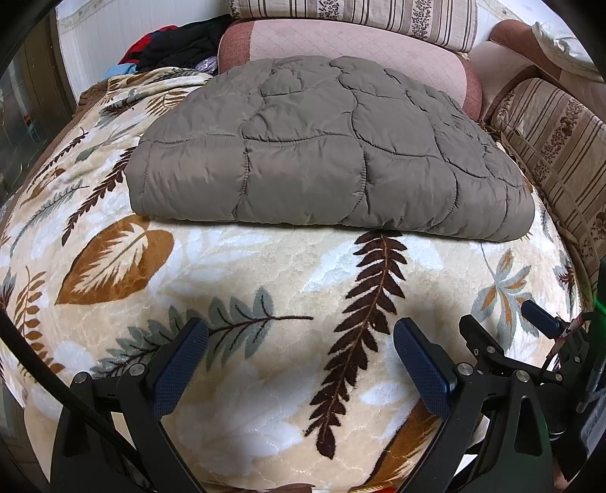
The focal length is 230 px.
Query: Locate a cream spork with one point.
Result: No cream spork in this image
Query: Out of the surface at 348,83 and the surface at 195,399, which one is the farther away?
Result: The surface at 348,83
Query: Is there a leaf-print blanket in view?
Result: Yep
